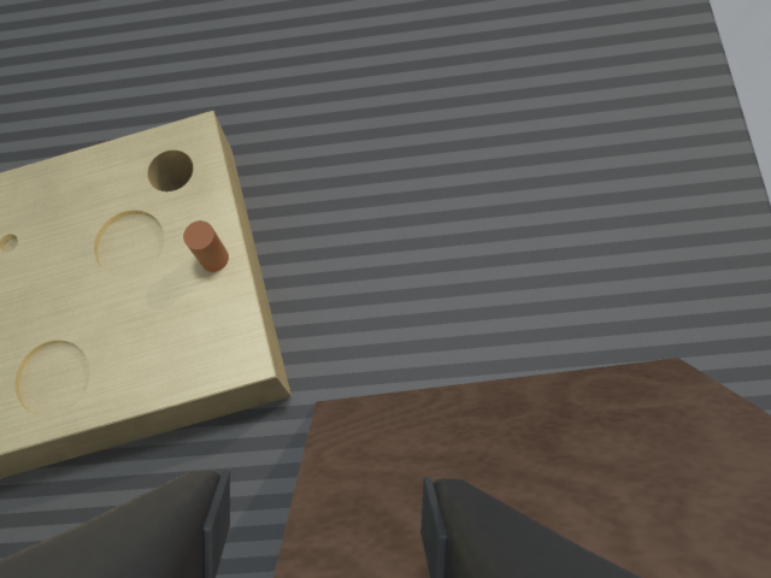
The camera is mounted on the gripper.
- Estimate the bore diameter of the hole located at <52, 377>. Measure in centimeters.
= 2.8
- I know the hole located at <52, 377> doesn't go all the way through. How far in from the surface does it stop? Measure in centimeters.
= 0.3
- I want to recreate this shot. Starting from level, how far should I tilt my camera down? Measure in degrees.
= 70
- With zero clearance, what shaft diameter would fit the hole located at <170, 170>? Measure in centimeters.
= 1.9
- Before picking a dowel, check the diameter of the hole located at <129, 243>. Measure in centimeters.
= 2.8
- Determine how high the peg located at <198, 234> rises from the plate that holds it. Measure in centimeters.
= 2.1
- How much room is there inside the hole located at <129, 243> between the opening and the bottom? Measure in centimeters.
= 0.3
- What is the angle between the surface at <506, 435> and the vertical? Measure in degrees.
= 30
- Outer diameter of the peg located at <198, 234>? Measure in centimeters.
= 1.1
